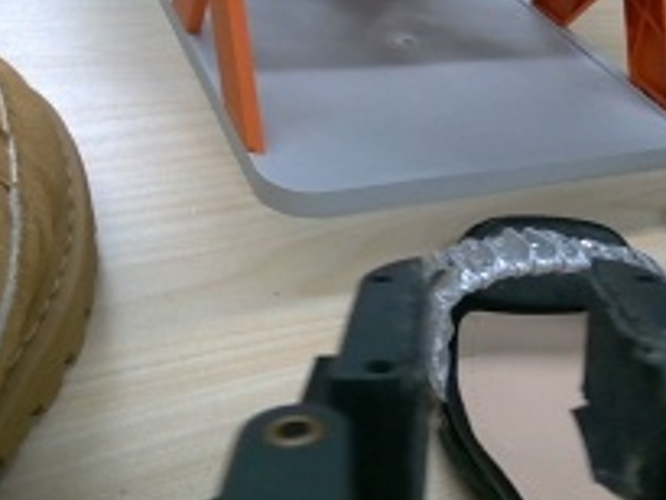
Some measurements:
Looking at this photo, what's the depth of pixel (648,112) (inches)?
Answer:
14.9in
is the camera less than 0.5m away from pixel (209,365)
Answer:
yes
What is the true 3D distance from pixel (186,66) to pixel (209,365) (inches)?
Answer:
8.5in
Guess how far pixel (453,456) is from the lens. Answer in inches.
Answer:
8.0in
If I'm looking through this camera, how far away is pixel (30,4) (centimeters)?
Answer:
43.9cm
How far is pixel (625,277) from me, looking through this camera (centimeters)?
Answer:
10.1cm
